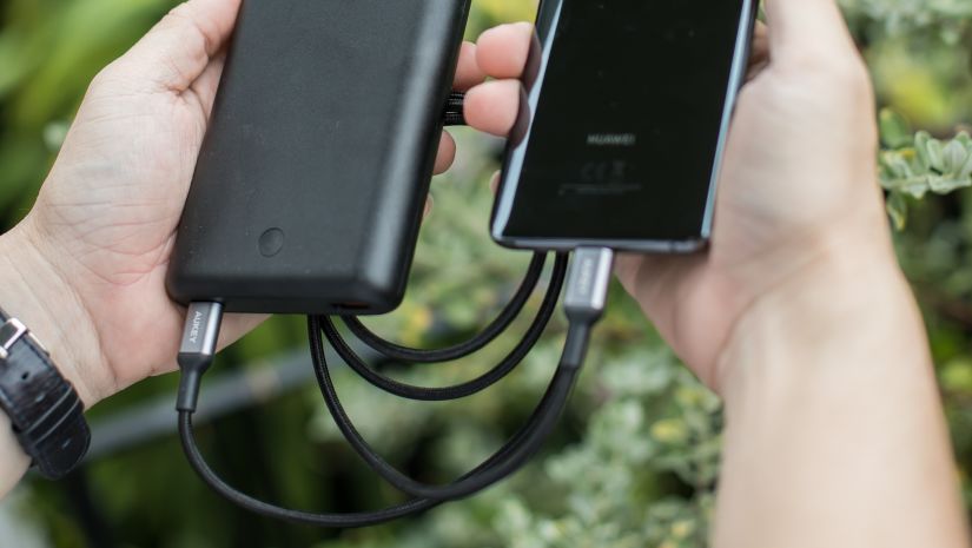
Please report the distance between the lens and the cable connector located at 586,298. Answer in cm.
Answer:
53.3
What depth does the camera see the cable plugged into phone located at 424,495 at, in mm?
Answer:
525
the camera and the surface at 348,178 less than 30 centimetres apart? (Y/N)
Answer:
N
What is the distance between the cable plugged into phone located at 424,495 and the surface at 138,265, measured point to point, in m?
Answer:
0.160
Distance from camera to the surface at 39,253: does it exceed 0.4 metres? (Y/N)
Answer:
Y
